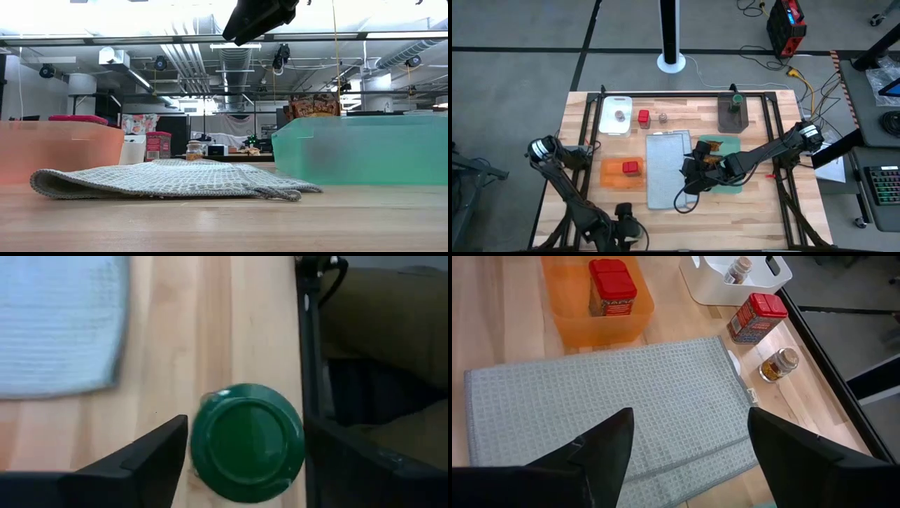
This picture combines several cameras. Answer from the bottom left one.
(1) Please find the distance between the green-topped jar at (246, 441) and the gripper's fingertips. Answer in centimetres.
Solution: 2.3 cm.
